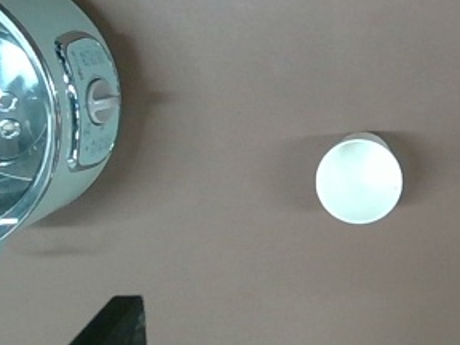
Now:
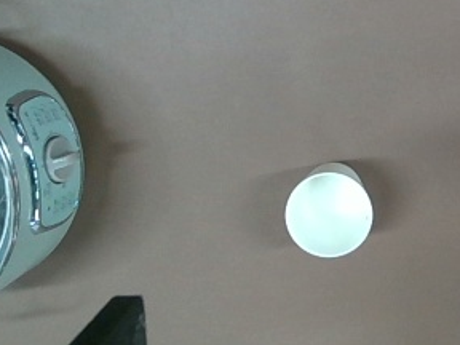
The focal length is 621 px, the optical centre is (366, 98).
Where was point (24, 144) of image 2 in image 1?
[69, 83]
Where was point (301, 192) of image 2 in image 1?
[332, 156]
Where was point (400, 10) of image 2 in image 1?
out of view
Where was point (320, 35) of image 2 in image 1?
[364, 4]
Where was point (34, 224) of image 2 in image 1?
[72, 162]
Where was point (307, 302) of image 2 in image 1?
[326, 267]
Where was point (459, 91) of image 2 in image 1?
out of view
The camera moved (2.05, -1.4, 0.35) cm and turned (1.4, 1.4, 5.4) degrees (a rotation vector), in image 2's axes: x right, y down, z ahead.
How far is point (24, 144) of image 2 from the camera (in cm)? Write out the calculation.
Match in image 1: (69, 83)
Lens distortion: small
With the camera's turn undone = (69, 83) rotated by (-1.4, -1.4, -5.4) degrees = (51, 127)
Parallax in x = 51 - 24 = 27 px
Pixels from centre = 51 - 366 = -315 px
Depth = (focal length * move right - pixels from centre * move ahead) / parallax = (621 * 2.05 - (-315) * 0.35) / 27 = (1273.05 - (-110.25)) / 27 = 1383.3 / 27 = 51.2 cm
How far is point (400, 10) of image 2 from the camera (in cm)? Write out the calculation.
Match in image 1: out of view, so can't triangulate
Depth ≈ 60.4 cm
